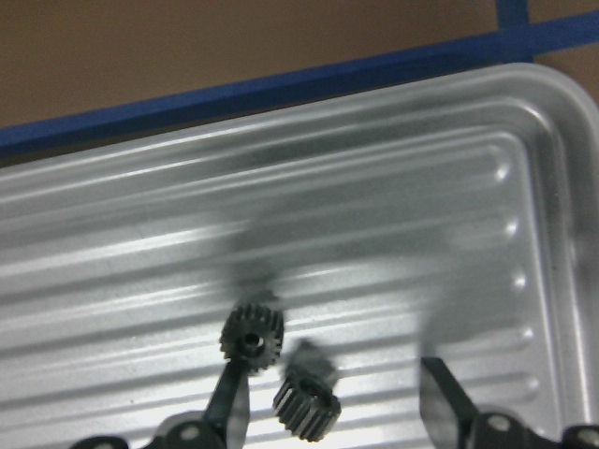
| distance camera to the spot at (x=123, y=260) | 0.15 m. |
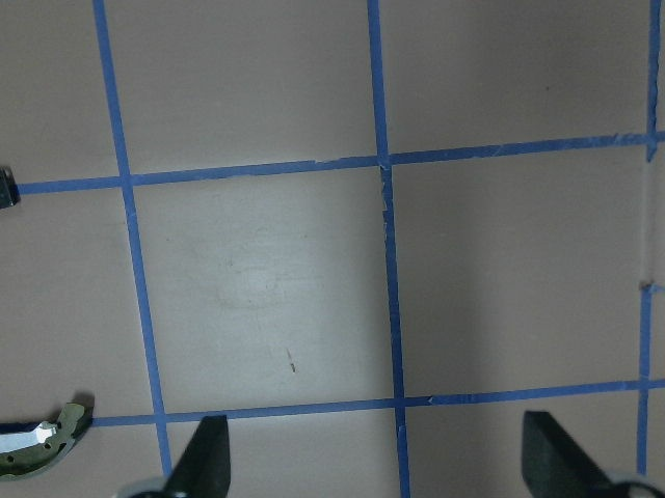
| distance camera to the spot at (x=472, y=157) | 0.44 m. |
